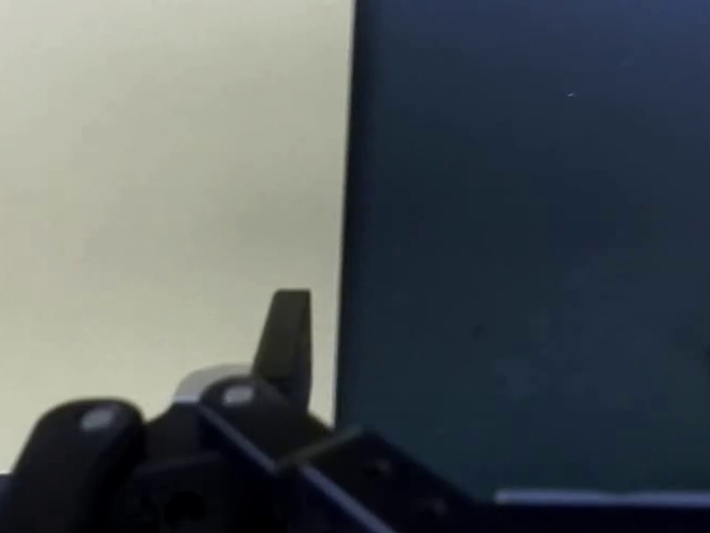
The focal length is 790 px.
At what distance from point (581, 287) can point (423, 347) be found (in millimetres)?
99

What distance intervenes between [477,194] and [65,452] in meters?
0.345

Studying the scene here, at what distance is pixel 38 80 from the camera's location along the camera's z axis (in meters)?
0.399

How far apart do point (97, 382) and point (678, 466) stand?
14.73 inches

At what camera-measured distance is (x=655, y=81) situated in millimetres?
390

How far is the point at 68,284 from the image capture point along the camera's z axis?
1.506ft

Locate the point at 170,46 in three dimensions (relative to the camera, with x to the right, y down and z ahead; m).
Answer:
(-0.091, -0.108, 0.388)

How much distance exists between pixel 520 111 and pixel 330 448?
332 millimetres

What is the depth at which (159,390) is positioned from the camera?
1.627 ft

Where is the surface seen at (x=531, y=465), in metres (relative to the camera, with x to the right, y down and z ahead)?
(0.116, 0.130, 0.520)

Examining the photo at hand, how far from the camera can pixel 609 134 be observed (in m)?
0.404

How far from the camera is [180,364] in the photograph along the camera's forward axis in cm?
48.5

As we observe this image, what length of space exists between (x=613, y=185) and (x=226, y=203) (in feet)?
0.684

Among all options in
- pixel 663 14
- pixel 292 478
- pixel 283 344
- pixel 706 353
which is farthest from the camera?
pixel 706 353

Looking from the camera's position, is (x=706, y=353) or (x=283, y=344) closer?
(x=283, y=344)

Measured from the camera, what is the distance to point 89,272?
0.454 m

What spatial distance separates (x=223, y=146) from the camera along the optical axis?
0.413 meters

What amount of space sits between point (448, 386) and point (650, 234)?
0.151 m

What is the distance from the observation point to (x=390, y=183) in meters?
0.424

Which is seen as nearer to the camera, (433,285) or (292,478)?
(292,478)

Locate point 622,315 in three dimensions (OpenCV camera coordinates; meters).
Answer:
(0.157, 0.029, 0.460)

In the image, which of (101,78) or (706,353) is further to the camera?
(706,353)

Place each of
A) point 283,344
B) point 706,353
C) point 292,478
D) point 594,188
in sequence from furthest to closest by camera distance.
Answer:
point 706,353 → point 594,188 → point 283,344 → point 292,478
